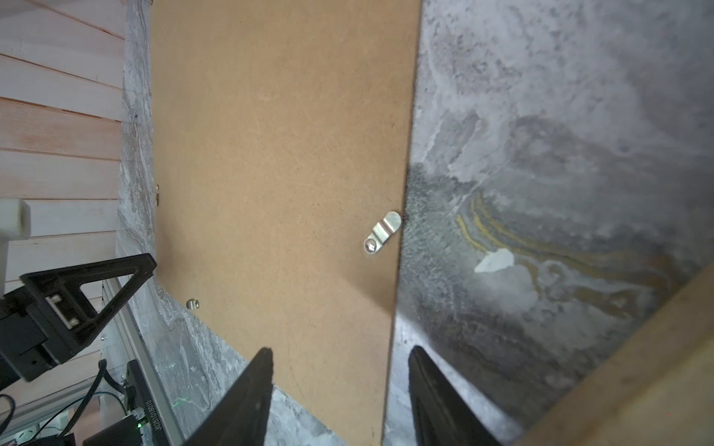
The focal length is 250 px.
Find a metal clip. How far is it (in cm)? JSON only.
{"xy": [388, 226], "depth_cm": 11.1}
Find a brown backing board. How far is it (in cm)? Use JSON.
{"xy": [283, 82], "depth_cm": 14.6}
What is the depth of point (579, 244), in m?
0.07
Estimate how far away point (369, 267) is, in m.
0.12
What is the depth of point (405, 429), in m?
0.11
